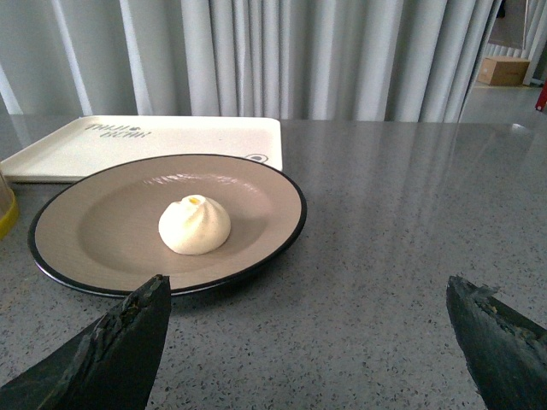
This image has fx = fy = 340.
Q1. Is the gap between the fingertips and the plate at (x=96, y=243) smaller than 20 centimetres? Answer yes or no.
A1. No.

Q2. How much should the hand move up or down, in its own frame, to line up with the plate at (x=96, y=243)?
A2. Down 9.6 centimetres.

